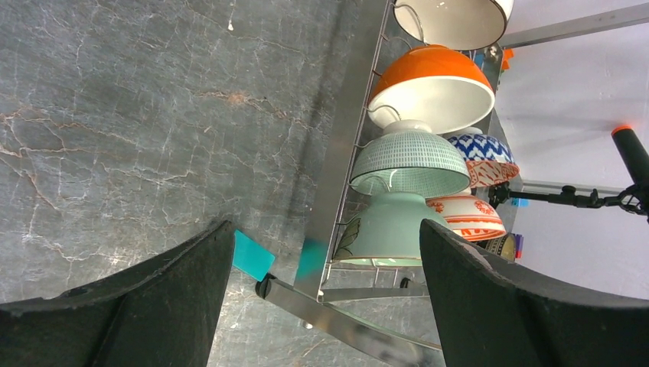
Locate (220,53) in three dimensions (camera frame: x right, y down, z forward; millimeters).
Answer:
(-86, -104, 261)

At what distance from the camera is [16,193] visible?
0.607ft

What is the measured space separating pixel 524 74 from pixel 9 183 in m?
0.74

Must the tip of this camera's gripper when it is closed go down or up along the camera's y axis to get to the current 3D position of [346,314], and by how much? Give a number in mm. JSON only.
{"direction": "down", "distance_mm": 78}

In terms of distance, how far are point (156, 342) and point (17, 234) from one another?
0.568 ft

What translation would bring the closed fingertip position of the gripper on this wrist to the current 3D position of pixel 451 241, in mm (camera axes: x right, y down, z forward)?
(43, 1, -39)

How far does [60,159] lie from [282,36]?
19.9 cm

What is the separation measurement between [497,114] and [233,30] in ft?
2.21

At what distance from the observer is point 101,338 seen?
0.06 metres

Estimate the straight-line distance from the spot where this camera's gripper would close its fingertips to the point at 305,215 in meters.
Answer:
0.20

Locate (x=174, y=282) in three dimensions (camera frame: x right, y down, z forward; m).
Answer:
(-0.042, 0.027, 0.090)

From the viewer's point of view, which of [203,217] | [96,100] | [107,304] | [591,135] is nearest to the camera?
[107,304]

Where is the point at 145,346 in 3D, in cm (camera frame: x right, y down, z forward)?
(-4.3, 3.8, 7.6)

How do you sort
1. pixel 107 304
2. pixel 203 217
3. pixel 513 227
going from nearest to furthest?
pixel 107 304 → pixel 203 217 → pixel 513 227

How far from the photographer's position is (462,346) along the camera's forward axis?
9.9cm

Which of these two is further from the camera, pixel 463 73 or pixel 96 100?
pixel 463 73

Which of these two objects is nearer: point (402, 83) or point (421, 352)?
point (421, 352)

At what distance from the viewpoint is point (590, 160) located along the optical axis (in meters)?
0.76

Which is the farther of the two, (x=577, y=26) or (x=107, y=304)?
(x=577, y=26)

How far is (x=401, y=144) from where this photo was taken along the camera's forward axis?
27.8 cm

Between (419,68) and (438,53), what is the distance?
2.6 centimetres

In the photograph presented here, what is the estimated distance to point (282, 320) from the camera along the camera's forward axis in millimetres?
336

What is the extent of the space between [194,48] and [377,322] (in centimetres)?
40.4

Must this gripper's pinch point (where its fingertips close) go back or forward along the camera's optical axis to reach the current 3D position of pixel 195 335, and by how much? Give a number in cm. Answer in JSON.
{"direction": "back", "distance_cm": 4.5}

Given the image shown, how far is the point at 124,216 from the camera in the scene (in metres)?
0.23

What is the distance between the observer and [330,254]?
274 millimetres

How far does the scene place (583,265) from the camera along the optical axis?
2.614 feet
